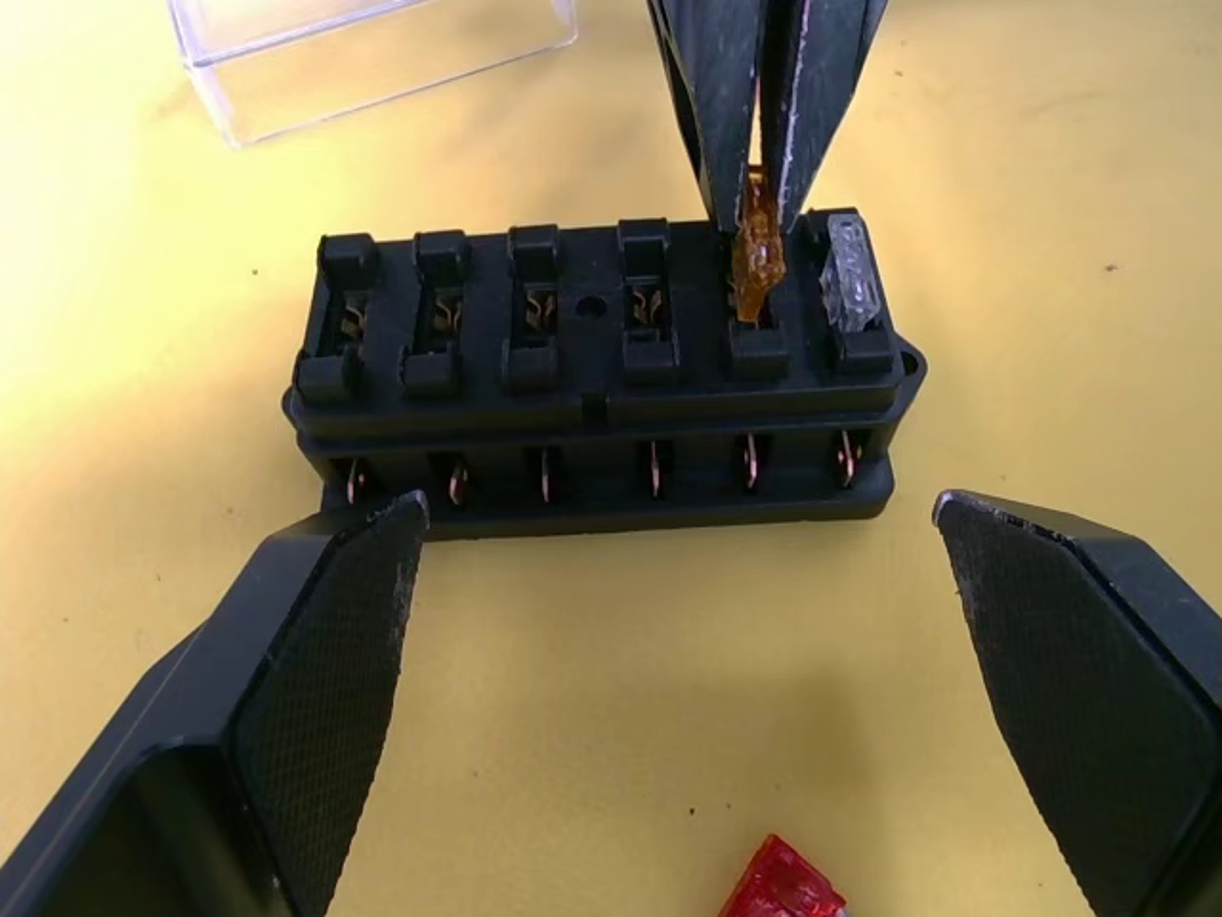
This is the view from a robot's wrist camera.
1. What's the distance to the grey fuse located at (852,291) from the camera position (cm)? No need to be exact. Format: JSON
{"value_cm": 12}
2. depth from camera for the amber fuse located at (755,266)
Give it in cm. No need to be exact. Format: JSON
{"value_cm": 11}
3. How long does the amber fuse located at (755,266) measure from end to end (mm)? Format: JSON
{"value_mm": 23}
